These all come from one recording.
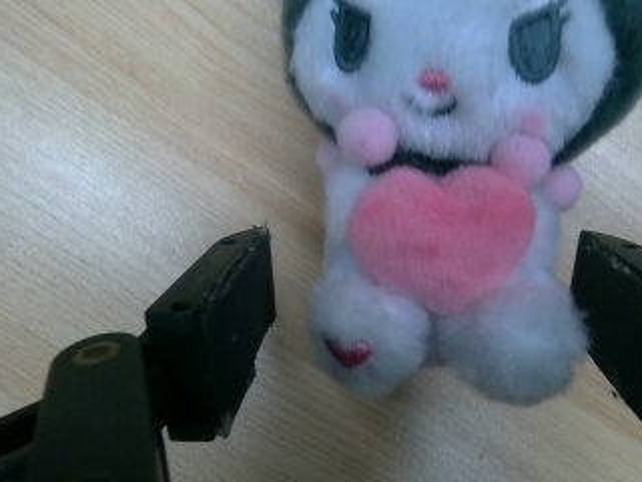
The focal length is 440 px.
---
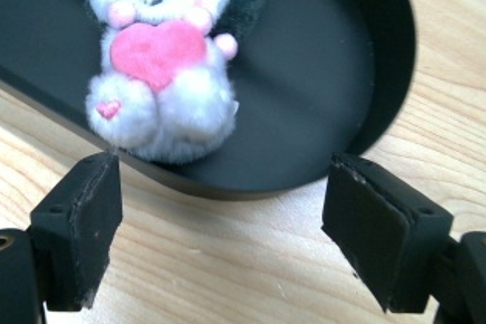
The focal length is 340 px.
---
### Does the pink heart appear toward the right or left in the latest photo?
left

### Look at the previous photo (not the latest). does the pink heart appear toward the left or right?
right

